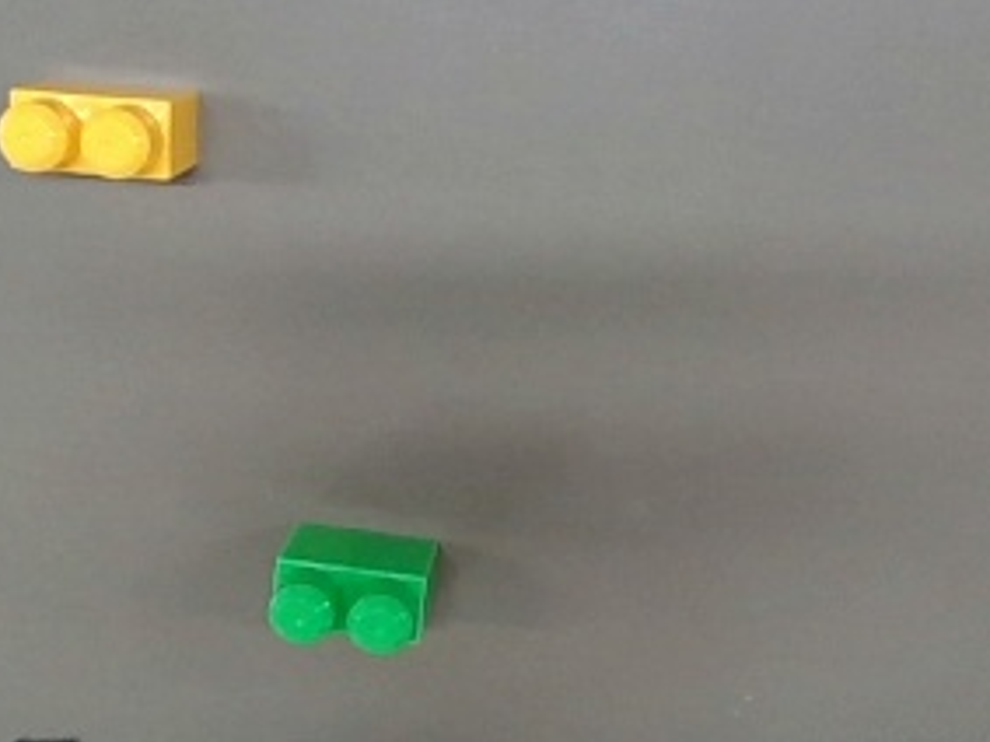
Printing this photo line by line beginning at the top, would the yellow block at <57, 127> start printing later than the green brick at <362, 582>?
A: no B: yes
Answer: A
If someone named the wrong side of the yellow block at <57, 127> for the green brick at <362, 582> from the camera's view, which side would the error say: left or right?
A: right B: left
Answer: B
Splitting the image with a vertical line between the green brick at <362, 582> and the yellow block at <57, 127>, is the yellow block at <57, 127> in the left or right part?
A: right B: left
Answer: B
